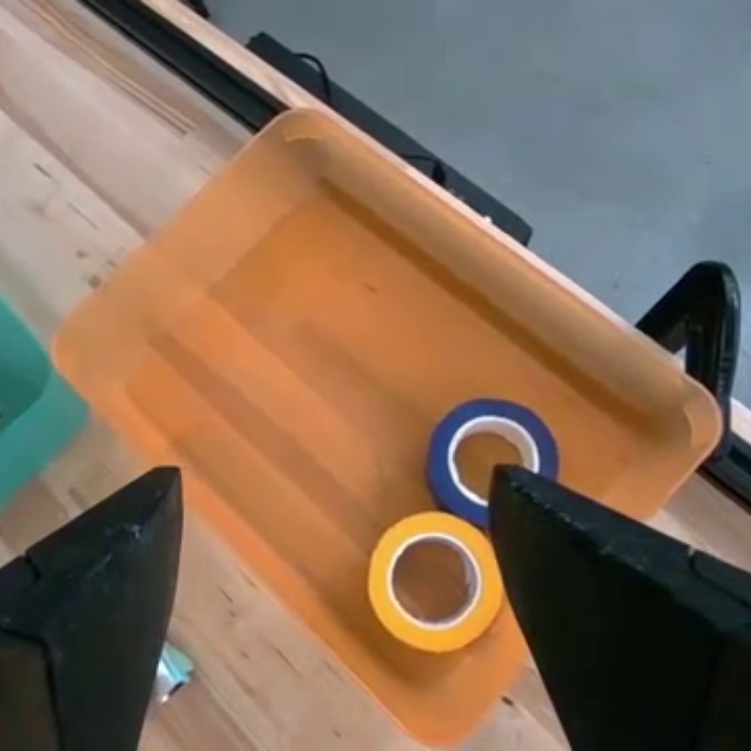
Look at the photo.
Suppose a haze effect is added that grows stronger toward the top of the picture; which of the blue tape roll @ 503,418 or the yellow tape roll @ 447,635 looks hazier? -> the blue tape roll
If y grows downward from the top of the photo, does the blue tape roll @ 503,418 have a smaller y than the yellow tape roll @ 447,635? -> yes
If I widen the canvas only on the side where the yellow tape roll @ 447,635 lies relative to the gripper, do I extend the left or right edge? -> right
Which vertical rule-of-thirds line is the blue tape roll @ 503,418 nearer to: left or right? -> right
